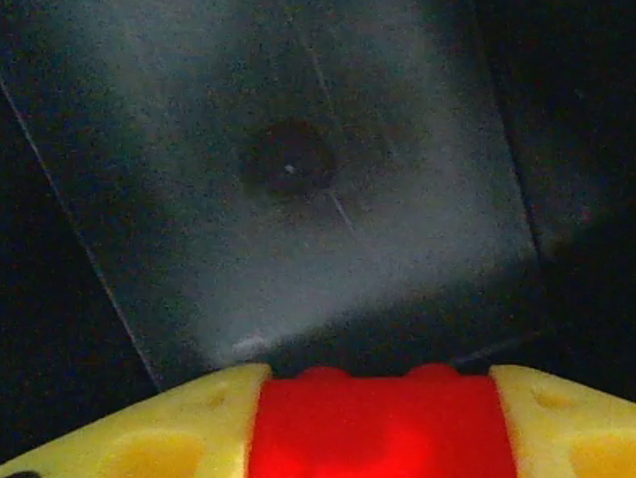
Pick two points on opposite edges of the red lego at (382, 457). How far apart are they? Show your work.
Physical size ≈ 2.8 cm
Endpoints: (249, 457), (512, 457)
Size in the image = 512 − 249 = 263 px
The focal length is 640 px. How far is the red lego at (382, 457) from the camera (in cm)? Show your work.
Distance from the camera = focal length × physical size ÷ size in the image = 640 × 2.8 ÷ 263 = 6.8 cm
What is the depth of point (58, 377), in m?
0.114
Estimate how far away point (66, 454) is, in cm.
6.5
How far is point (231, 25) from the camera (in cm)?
13.0
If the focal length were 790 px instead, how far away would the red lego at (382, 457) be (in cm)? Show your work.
Distance from the camera = focal length × physical size ÷ size in the image = 790 × 2.8 ÷ 263 = 8.4 cm
